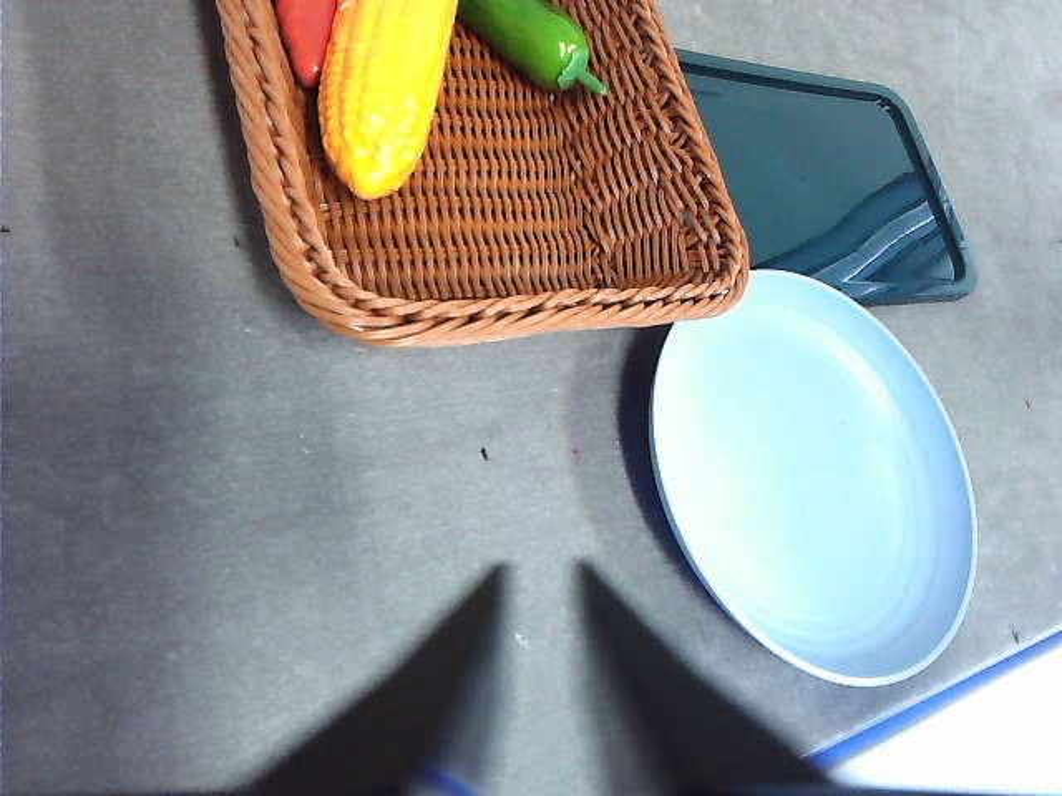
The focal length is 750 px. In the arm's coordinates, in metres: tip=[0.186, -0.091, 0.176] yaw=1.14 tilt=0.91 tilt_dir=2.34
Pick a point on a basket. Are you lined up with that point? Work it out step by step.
Basket: pixel (551, 211)
Where the gripper would land if lowered vertically: (344, 686)
Gap right in the picture: about 0.068 m
Gap up in the picture: about 0.213 m
Picture right, in the arm's axes = (cos(yaw), sin(yaw)) = (cos(1.14), sin(1.14)) = (0.418, 0.909)
Picture up, in the arm's axes = (-sin(yaw), cos(yaw)) = (-0.909, 0.418)
Move = gap right * picture right + gap up * picture up = 0.068 * (0.418, 0.909) + 0.213 * (-0.909, 0.418) = (-0.165, 0.151) m
New position = tip + move = (0.186, -0.091) + (-0.165, 0.151) = (0.021, 0.060) m
Length of the move = sqrt((-0.165)^2 + 0.151^2) = 0.224 m
Lined up (within 0.02 m)? 0.224 >= 0.02, so no
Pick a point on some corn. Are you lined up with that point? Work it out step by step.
Corn: pixel (389, 45)
Where the gripper would land if lowered vertically: (344, 686)
Gap right in the picture: about -0.024 m (measured in the arm's xy plane; from this camera angle, the point appears right of the landing spot)
Gap up in the picture: about 0.218 m
Picture right, in the arm's axes = (cos(yaw), sin(yaw)) = (cos(1.14), sin(1.14)) = (0.418, 0.909)
Picture up, in the arm's axes = (-sin(yaw), cos(yaw)) = (-0.909, 0.418)
Move = gap right * picture right + gap up * picture up = -0.024 * (0.418, 0.909) + 0.218 * (-0.909, 0.418) = (-0.208, 0.069) m
New position = tip + move = (0.186, -0.091) + (-0.208, 0.069) = (-0.022, -0.022) m
Length of the move = sqrt((-0.208)^2 + 0.069^2) = 0.219 m
Lined up (within 0.02 m)? 0.219 >= 0.02, so no
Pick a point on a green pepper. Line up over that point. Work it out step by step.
Green pepper: pixel (533, 33)
Where the gripper would land if lowered vertically: (344, 686)
Gap right in the picture: about 0.041 m
Gap up in the picture: about 0.277 m
Picture right, in the arm's axes = (cos(yaw), sin(yaw)) = (cos(1.14), sin(1.14)) = (0.418, 0.909)
Picture up, in the arm's axes = (-sin(yaw), cos(yaw)) = (-0.909, 0.418)
Move = gap right * picture right + gap up * picture up = 0.041 * (0.418, 0.909) + 0.277 * (-0.909, 0.418) = (-0.235, 0.153) m
New position = tip + move = (0.186, -0.091) + (-0.235, 0.153) = (-0.049, 0.062) m
Length of the move = sqrt((-0.235)^2 + 0.153^2) = 0.280 m
Lined up before the move (within 0.02 m)? 0.280 >= 0.02, so no
